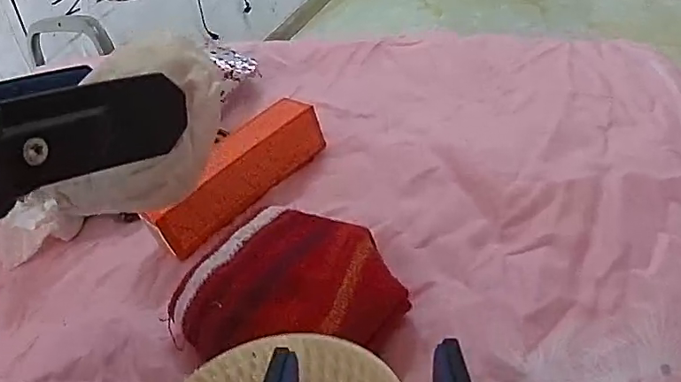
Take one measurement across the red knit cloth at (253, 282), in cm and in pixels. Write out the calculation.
True size: about 6.8 cm
Edges: (178, 287), (393, 274)
Apparent size = sqrt((393 - 178)^2 + (287 - 274)^2) = 215 px
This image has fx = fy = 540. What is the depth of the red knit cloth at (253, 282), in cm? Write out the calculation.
Distance from the camera = focal length * true size / apparent size = 540 * 6.8 / 215 = 17.1 cm
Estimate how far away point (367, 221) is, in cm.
21.7
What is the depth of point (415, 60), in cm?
29.9
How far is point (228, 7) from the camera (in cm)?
176.0
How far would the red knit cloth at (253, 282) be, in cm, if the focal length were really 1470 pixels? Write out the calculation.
Distance from the camera = focal length * true size / apparent size = 1470 * 6.8 / 215 = 46.5 cm
